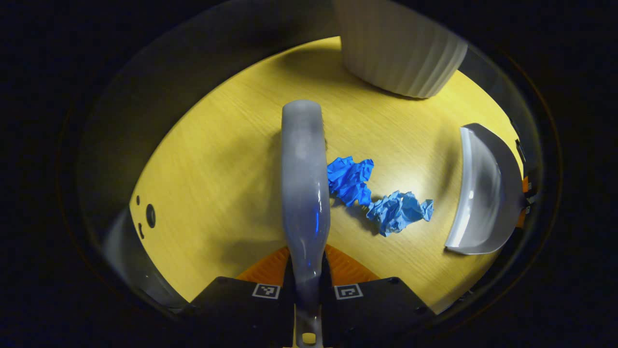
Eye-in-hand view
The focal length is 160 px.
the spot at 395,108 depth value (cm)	16.1
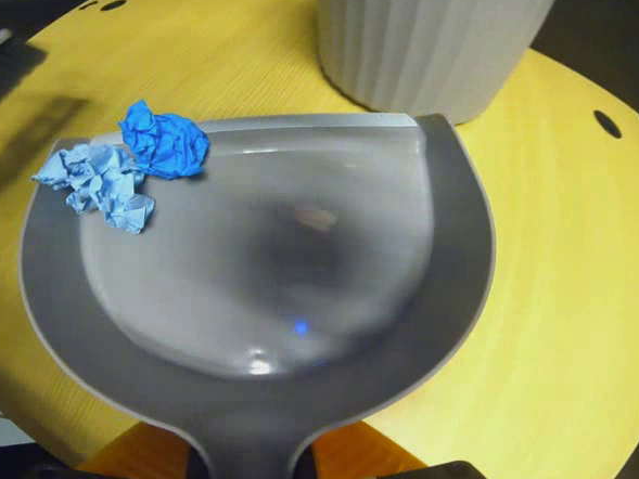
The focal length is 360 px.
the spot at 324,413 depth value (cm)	11.0
